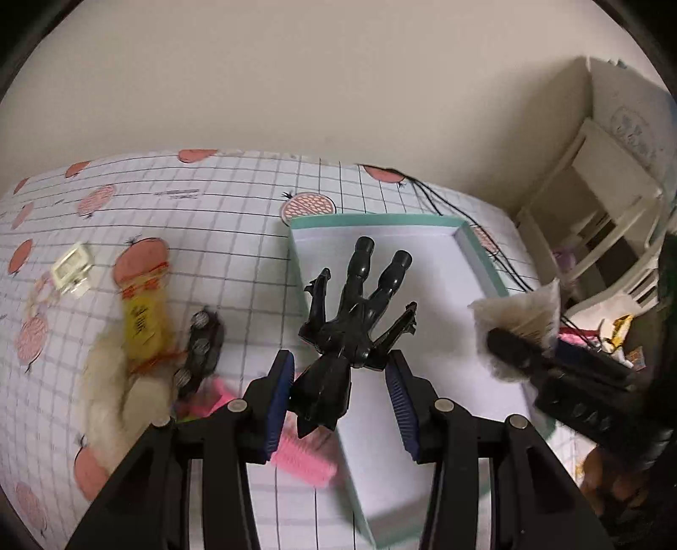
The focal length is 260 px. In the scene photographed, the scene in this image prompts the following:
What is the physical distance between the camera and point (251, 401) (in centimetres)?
8.0

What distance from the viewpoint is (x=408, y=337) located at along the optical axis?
22.5 centimetres

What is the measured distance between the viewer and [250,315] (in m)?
0.210

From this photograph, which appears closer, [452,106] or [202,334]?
[202,334]

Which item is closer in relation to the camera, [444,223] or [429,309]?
[429,309]

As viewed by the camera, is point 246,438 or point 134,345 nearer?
point 246,438

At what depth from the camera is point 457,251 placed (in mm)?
303

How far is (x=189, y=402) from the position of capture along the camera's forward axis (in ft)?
0.459

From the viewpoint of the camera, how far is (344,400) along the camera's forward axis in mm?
100

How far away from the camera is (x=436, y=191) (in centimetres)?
36.9

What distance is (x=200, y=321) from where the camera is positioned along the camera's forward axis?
0.541 feet

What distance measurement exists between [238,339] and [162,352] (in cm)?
6.4

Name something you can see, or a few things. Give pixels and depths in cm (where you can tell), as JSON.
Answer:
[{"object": "white clip", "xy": [70, 271]}, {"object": "teal-edged white tray", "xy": [372, 219], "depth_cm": 26.5}, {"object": "pink comb", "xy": [302, 461], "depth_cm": 14.1}, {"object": "black toy car", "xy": [203, 347], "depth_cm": 15.9}, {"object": "cream cloth", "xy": [118, 394]}, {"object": "yellow packet", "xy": [144, 322], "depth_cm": 15.9}]

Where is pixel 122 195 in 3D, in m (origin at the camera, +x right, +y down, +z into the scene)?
(-0.289, -0.129, 0.248)

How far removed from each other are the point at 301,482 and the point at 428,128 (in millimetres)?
467

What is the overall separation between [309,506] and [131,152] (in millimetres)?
540

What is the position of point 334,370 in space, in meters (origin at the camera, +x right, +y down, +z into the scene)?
(0.000, 0.034, 0.105)

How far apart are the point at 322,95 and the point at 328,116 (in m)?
0.035
